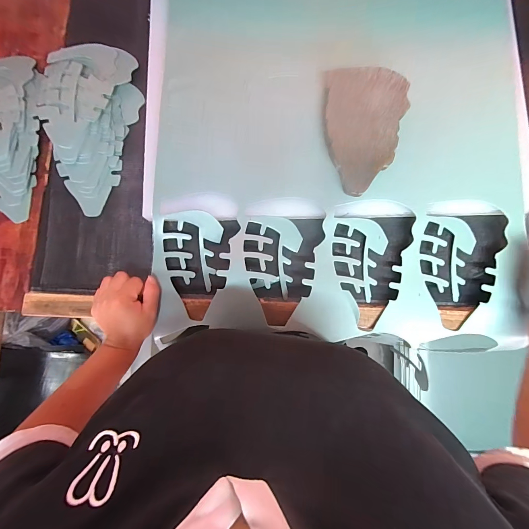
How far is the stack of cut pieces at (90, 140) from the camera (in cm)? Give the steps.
Edges: (124, 51), (84, 214)
Real span ≈ 27.2 cm
Span in pixels = √((124 − 84)² + (214 − 51)²) = 168 px
Focal length ≈ 290 px
Distance = focal length × real span / span in pixels = 290 × 27.2 / 168 = 47.0 cm
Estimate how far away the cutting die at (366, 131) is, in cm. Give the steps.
Edges: (361, 67), (361, 195)
Real span ≈ 18.9 cm
Span in pixels = 195 − 67 = 128 px
Distance = focal length × real span / span in pixels = 290 × 18.9 / 128 = 42.8 cm
